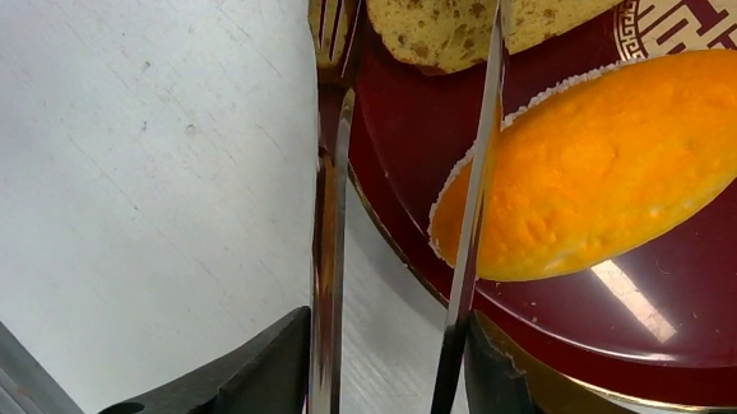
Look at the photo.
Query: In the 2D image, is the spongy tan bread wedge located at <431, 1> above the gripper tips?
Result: Yes.
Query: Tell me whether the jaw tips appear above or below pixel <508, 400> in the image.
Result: The jaw tips appear above pixel <508, 400> in the image.
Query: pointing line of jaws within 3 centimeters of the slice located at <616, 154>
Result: no
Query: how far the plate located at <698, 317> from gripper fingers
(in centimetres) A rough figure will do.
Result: Around 14 centimeters to the plate.
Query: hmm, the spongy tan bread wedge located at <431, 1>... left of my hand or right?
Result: Right, no doubt.
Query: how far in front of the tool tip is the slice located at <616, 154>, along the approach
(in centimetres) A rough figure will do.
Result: 4 centimeters from the fingertips.
